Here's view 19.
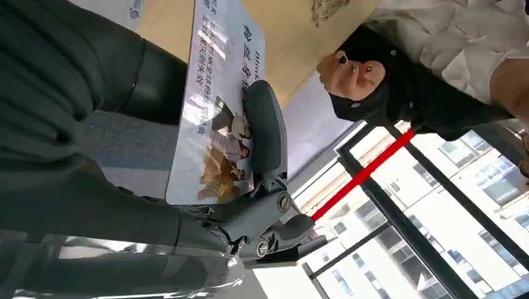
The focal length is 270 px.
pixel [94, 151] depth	144 cm
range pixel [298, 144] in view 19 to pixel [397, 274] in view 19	195 cm
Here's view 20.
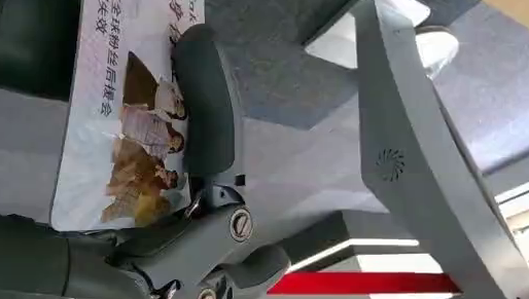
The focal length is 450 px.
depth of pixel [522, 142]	286 cm
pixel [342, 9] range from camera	137 cm
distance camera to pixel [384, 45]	130 cm
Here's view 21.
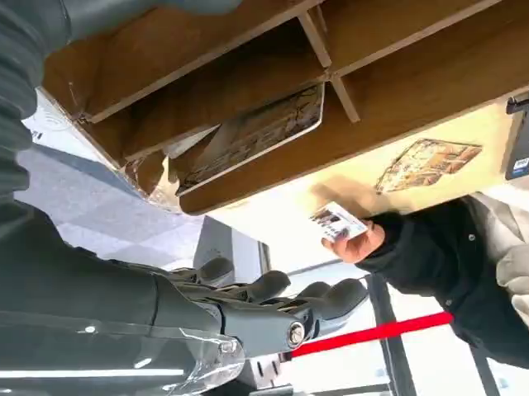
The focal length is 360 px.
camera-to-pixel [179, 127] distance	16 cm
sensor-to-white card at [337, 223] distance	47 cm
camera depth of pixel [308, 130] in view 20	205 cm
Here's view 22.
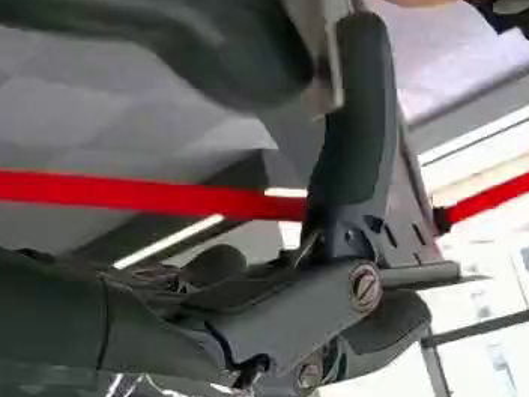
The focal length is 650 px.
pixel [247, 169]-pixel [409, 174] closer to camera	Pixel [409, 174]
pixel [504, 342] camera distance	359 cm
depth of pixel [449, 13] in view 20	154 cm
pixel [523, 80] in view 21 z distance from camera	12 cm
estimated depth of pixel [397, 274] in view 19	315 cm
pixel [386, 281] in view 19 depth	321 cm
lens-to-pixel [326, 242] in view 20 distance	328 cm
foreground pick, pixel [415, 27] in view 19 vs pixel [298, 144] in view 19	Pixel [415, 27] in view 19
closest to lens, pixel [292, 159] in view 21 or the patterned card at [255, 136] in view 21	The patterned card at [255, 136] in view 21
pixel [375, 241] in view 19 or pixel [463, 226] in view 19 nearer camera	Pixel [463, 226] in view 19
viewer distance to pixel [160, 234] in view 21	237 cm
